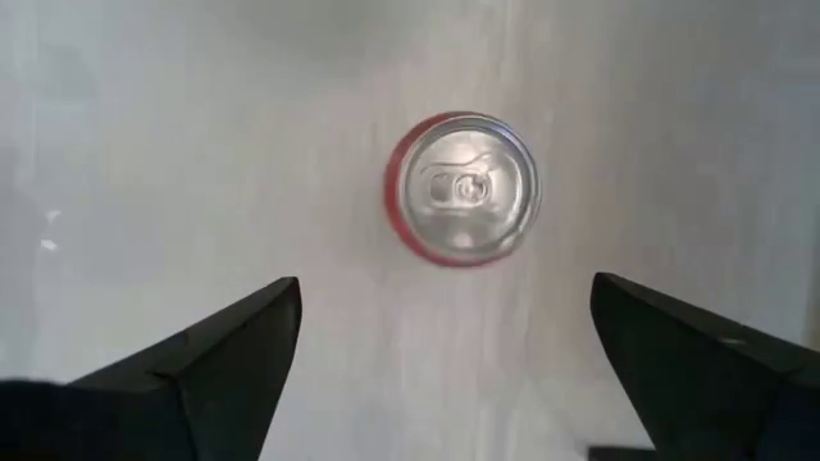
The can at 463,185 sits 10.8 inches from the camera.
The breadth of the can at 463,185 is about 4.1 inches.
